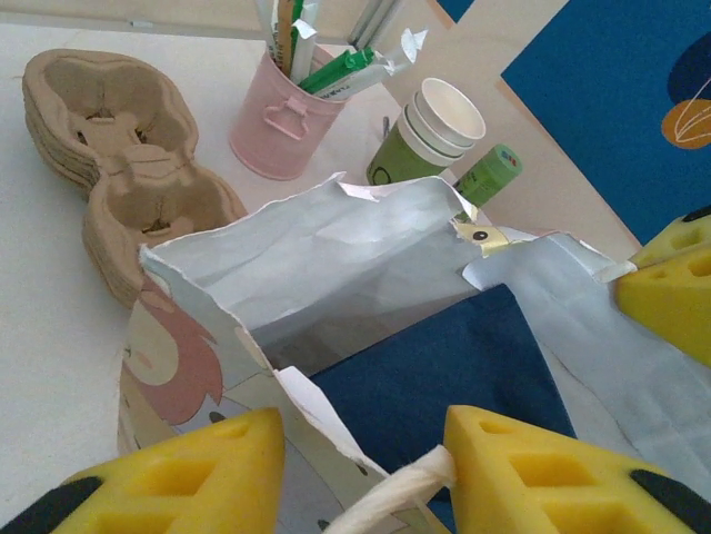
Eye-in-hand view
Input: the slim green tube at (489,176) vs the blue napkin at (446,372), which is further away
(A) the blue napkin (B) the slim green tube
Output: (B) the slim green tube
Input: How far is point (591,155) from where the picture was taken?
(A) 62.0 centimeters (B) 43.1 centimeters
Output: (A) 62.0 centimeters
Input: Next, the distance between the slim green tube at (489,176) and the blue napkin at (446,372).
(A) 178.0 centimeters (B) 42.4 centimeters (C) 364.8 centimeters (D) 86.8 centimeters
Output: (B) 42.4 centimeters
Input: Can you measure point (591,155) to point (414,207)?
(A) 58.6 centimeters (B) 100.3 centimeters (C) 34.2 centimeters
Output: (A) 58.6 centimeters
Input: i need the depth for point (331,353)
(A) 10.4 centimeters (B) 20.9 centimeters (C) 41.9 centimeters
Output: (B) 20.9 centimeters
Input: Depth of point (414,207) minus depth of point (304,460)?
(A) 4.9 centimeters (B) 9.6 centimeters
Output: (A) 4.9 centimeters
